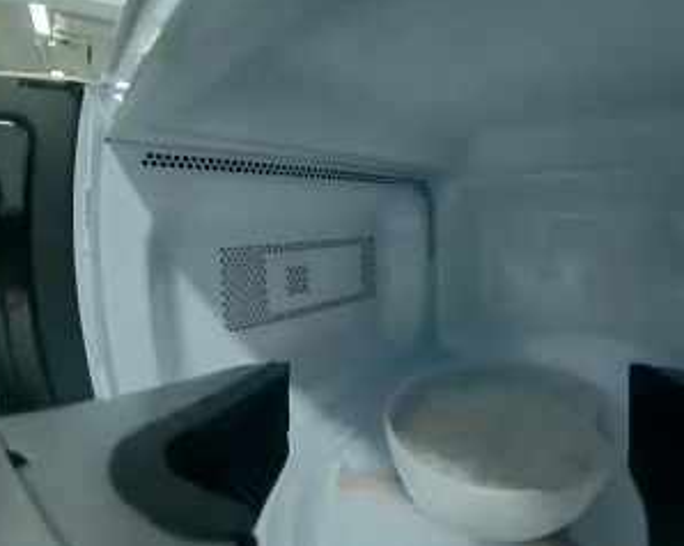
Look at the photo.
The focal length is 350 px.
Question: So how far away from us is pixel [168, 166] in this picture?
A) 31 cm
B) 17 cm
C) 5 cm
D) 9 cm
Answer: B)

Question: Is the separation between pixel [210, 416] and the camera under 4 cm?
A) No
B) Yes
Answer: A)

Question: Kindly provide the distance between pixel [306, 166] and pixel [276, 166].
A) 4 cm
B) 9 cm
C) 19 cm
D) 2 cm
Answer: D)

Question: Distance of pixel [372, 258] from the lens?
A) 65 cm
B) 30 cm
Answer: B)

Question: closer to camera: pixel [306, 166] or pixel [138, 138]?
A) pixel [138, 138]
B) pixel [306, 166]
Answer: A)

Question: Camera distance of pixel [244, 228]?
A) 36 cm
B) 22 cm
Answer: B)

